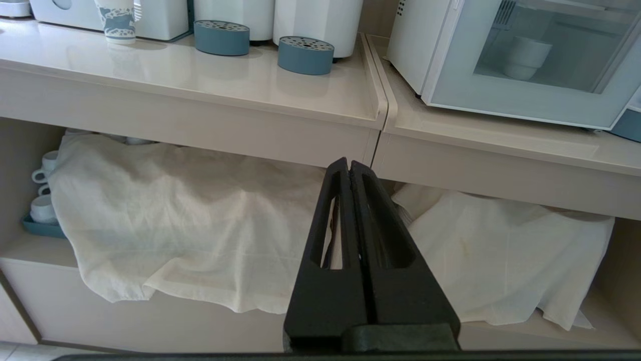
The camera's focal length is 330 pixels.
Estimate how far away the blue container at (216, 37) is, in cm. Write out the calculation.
True size: about 11.2 cm
Opposite edges: (195, 37), (249, 37)
Size in pixels = 249 - 195 = 54 px
Depth = focal length * true size / size in pixels = 330 * 11.2 / 54 = 68.4 cm
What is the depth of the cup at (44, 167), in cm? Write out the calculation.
True size: about 10.0 cm
Opposite edges: (36, 183), (54, 151)
Size in pixels = sqrt((54 - 36)^2 + (183 - 151)^2) = 37 px
Depth = focal length * true size / size in pixels = 330 * 10.0 / 37 = 89.2 cm
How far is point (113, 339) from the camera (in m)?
0.97
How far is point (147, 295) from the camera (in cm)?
79.5
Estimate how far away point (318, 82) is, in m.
0.64
